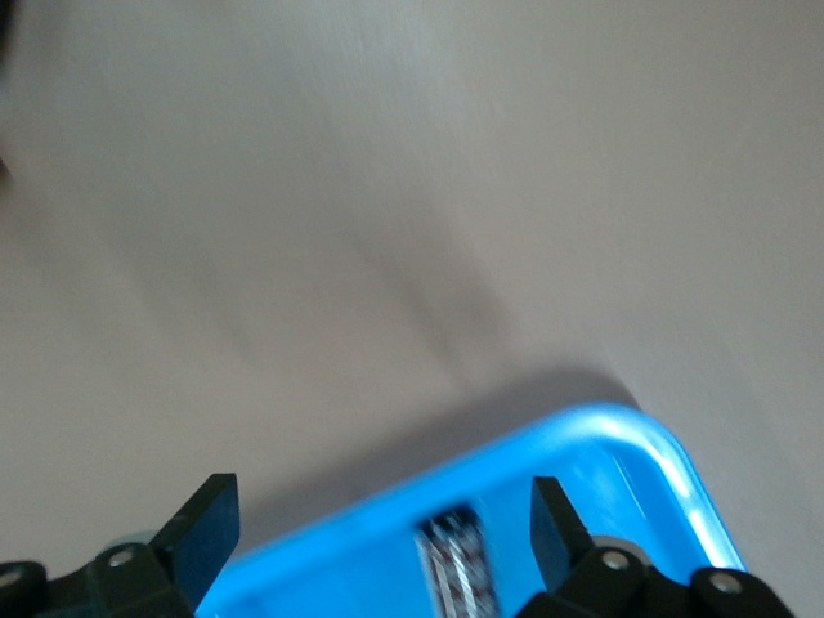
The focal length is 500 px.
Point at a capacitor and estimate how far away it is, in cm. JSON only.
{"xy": [455, 569], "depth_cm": 20.6}
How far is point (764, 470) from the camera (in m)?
0.217
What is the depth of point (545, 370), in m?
0.225
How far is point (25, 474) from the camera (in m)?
0.265
